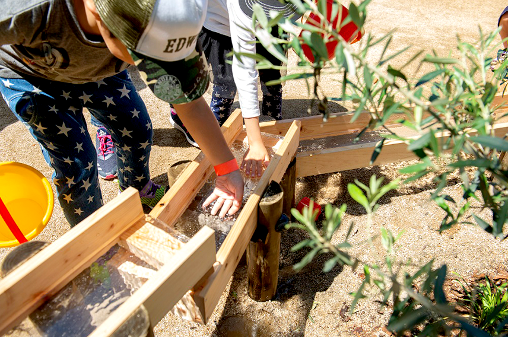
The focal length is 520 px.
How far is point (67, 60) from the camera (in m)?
0.924
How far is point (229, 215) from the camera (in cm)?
99.9
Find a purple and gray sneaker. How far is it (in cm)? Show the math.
Position in the image: (105, 154)
Opposite edges: (101, 126), (108, 178)
Apparent size = sqrt((108 - 101)^2 + (178 - 126)^2) = 52 px
True size: about 15.0 cm
Depth = focal length * true size / apparent size = 520 * 15.0 / 52 = 150.0 cm
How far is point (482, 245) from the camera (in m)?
1.259
